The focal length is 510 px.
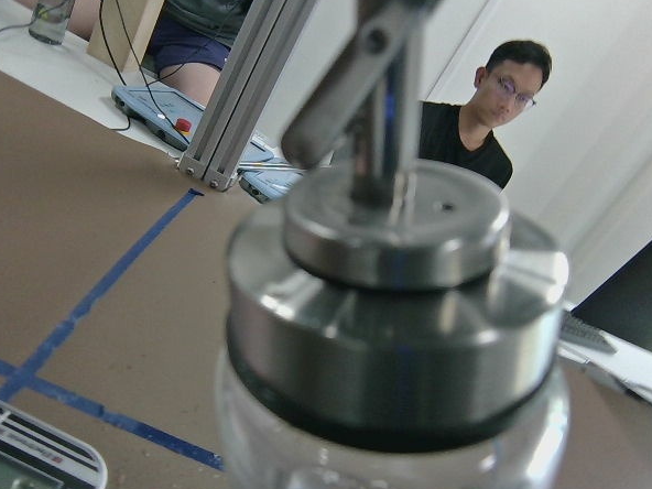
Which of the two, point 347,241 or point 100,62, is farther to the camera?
point 100,62

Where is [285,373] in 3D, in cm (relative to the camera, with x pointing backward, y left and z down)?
(-19.3, 1.5, 4.9)

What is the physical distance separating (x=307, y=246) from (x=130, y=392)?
0.641 feet

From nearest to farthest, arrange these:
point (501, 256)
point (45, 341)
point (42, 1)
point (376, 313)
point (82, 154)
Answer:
point (376, 313)
point (501, 256)
point (45, 341)
point (82, 154)
point (42, 1)

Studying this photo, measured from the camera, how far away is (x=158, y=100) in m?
1.05

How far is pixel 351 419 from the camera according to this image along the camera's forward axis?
0.619ft

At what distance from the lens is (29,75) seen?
909 millimetres

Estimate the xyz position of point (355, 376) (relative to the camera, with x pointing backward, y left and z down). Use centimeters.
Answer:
(-18.1, -1.0, 4.7)

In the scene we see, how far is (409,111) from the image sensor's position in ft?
0.61

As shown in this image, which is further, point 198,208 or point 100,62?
point 100,62

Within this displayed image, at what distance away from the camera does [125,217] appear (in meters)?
0.49

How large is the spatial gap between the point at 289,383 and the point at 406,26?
13.3 centimetres

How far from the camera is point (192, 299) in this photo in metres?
0.43

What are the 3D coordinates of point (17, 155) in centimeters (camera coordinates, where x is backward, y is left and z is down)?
(-48.2, 29.4, -8.4)

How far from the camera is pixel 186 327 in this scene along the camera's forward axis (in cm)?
39.9

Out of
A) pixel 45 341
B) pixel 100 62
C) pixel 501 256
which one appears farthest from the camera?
pixel 100 62

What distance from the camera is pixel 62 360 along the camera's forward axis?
31.6cm

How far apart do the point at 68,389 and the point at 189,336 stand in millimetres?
104

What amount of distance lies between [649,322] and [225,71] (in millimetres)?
775

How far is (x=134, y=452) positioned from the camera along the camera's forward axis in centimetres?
28.8

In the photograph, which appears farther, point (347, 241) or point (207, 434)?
point (207, 434)

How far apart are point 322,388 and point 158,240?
0.34 meters

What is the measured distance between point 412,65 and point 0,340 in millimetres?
286
